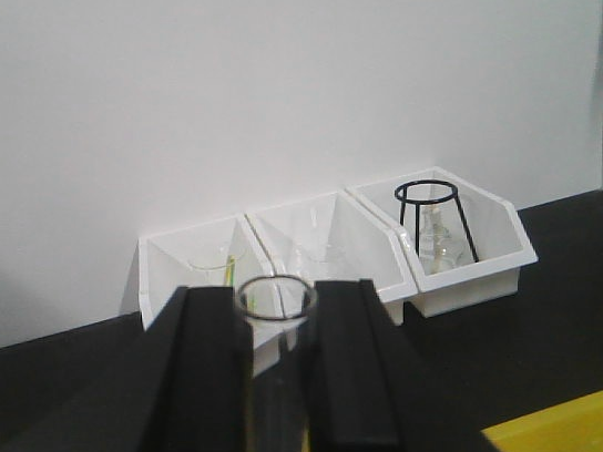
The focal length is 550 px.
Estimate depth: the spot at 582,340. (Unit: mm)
629 mm
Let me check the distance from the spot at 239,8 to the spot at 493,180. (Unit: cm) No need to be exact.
50 cm
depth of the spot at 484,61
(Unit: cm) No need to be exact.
83 cm
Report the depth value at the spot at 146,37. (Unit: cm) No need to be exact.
68 cm
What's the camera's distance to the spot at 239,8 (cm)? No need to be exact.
70 cm
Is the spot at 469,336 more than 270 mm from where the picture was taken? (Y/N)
Y
